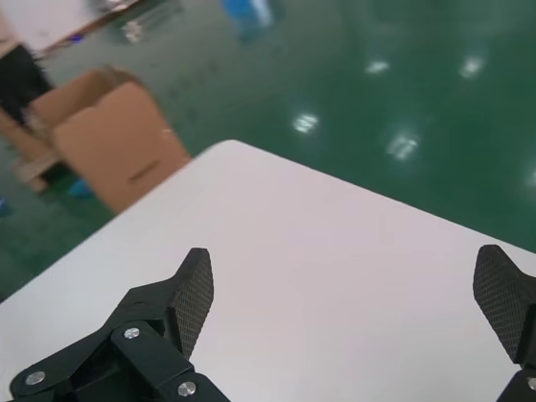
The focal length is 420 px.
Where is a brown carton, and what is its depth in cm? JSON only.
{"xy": [98, 119], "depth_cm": 103.7}
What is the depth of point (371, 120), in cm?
188.3
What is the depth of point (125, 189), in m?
1.16
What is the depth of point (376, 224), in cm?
56.2
